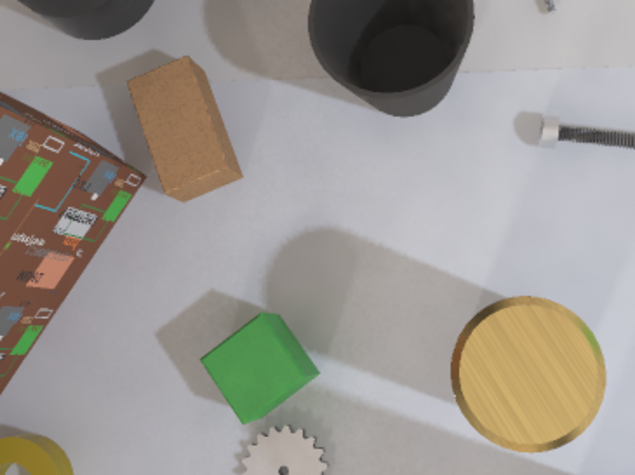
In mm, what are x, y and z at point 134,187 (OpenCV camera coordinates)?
(-113, -32, 521)

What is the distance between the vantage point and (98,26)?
1.730 feet

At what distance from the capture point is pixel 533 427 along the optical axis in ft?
1.141

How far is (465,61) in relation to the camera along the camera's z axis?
49.7 cm

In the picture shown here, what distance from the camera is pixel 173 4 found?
1.771 ft

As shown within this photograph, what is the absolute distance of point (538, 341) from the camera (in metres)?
0.351

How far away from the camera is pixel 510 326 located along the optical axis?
354 mm

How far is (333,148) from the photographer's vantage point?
506 mm

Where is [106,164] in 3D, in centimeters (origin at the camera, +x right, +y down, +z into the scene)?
(-11.9, -4.2, 47.6)

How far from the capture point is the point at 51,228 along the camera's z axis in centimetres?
46.5

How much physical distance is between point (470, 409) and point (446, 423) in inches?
4.90

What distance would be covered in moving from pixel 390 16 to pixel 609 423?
0.876ft
